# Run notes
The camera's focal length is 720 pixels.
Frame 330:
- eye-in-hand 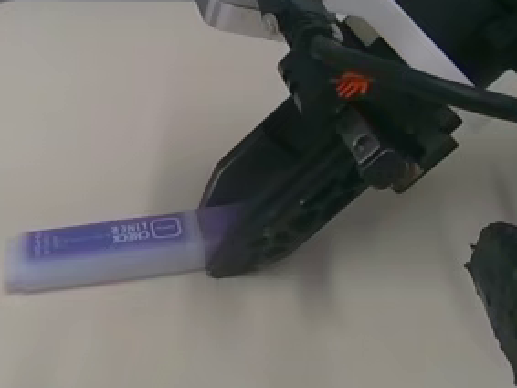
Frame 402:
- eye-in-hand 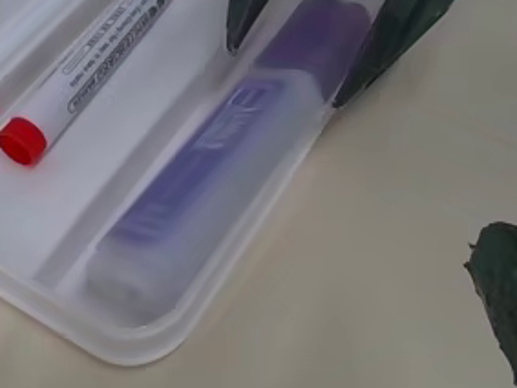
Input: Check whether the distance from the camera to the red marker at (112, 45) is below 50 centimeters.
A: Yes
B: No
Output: A: Yes
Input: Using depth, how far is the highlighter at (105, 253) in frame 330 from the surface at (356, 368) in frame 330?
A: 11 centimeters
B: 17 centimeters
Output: A: 11 centimeters
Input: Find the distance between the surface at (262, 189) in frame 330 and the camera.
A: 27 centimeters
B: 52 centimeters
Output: A: 27 centimeters
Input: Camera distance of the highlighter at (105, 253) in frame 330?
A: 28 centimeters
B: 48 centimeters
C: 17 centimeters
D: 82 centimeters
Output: A: 28 centimeters
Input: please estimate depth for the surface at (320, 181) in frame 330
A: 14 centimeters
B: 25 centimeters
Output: B: 25 centimeters
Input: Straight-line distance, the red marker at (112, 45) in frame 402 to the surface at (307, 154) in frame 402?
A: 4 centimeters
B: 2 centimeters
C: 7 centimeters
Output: C: 7 centimeters
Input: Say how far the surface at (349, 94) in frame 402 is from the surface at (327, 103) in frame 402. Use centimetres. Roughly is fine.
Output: 1 centimeter
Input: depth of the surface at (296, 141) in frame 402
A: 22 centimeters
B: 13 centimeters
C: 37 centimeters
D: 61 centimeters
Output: A: 22 centimeters
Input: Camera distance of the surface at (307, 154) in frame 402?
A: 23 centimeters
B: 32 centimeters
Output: A: 23 centimeters
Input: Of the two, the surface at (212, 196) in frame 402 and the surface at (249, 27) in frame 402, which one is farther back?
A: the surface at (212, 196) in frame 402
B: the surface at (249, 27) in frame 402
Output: B: the surface at (249, 27) in frame 402
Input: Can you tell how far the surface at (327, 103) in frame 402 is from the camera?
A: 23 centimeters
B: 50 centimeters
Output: A: 23 centimeters
